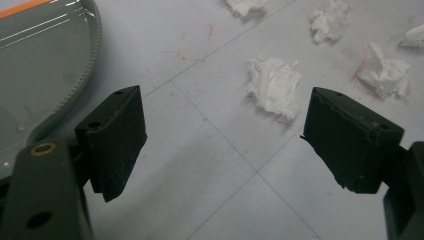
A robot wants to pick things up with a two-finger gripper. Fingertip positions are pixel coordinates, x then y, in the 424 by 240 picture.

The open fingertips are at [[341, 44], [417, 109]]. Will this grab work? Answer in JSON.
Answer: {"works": true}

